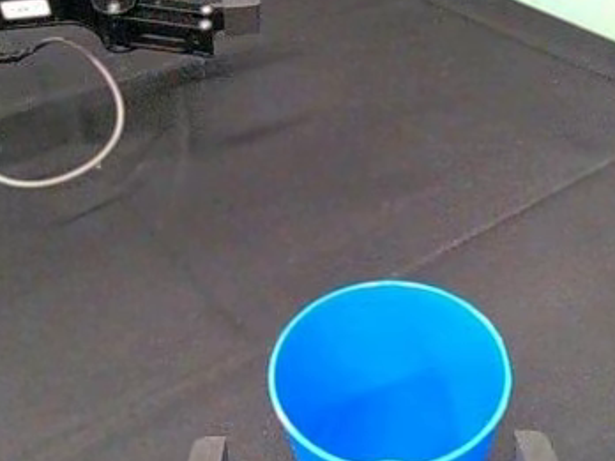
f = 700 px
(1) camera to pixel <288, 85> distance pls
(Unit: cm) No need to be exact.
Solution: 48 cm
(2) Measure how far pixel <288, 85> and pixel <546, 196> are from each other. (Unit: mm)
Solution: 199 mm
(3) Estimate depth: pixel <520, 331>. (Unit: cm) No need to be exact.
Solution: 30 cm
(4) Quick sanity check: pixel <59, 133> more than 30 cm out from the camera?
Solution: Yes
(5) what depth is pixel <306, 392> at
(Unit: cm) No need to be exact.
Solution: 21 cm
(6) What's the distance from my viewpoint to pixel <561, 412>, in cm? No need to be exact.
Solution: 26 cm
